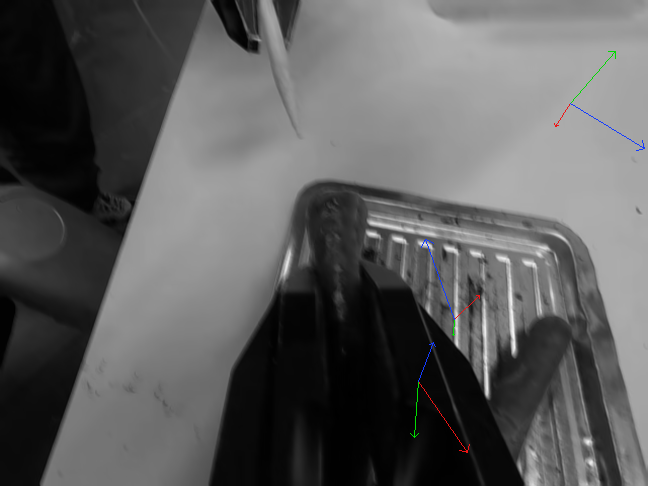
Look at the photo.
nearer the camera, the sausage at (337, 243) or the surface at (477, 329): The sausage at (337, 243)
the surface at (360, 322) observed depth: 3.1 inches
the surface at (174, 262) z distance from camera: 7.0 inches
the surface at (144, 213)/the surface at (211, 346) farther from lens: The surface at (144, 213)
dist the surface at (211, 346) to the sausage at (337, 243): 3.7 inches
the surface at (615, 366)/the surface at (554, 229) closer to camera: The surface at (615, 366)
